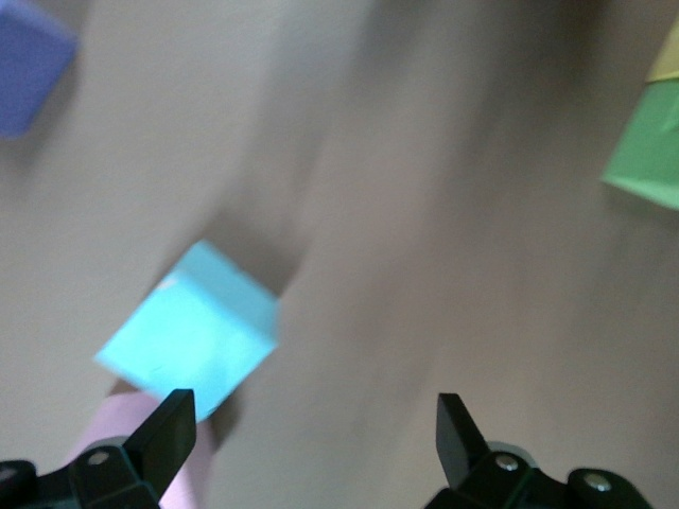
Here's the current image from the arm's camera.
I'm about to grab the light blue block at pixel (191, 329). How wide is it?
To fit around the light blue block at pixel (191, 329), the fingers should spread 0.083 m.
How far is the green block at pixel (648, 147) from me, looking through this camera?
From the viewpoint of this photo, the green block at pixel (648, 147) is 0.237 m away.
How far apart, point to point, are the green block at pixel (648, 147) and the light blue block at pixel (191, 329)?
The straight-line distance between the green block at pixel (648, 147) and the light blue block at pixel (191, 329) is 0.272 m.
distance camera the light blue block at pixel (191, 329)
The light blue block at pixel (191, 329) sits 0.196 m from the camera.
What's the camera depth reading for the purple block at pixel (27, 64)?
The camera sees the purple block at pixel (27, 64) at a depth of 0.186 m.
